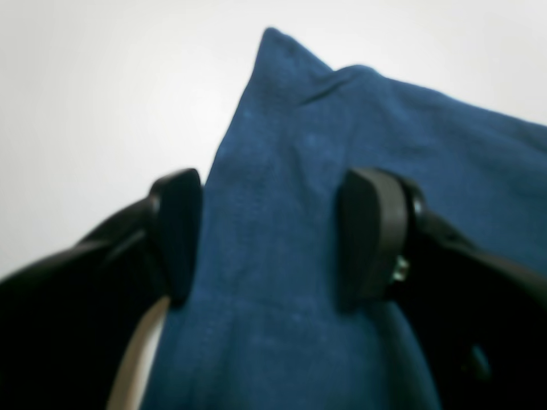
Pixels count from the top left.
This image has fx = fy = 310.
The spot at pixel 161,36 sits 14.5 centimetres from the camera.
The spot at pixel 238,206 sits 11.4 centimetres from the camera.
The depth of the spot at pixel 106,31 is 14.6 centimetres.
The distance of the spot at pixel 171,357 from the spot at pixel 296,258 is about 5.2 centimetres.
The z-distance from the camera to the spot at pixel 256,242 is 11.1 centimetres.
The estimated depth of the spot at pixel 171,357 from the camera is 9.8 centimetres.
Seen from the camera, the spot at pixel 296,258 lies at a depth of 11.0 centimetres.
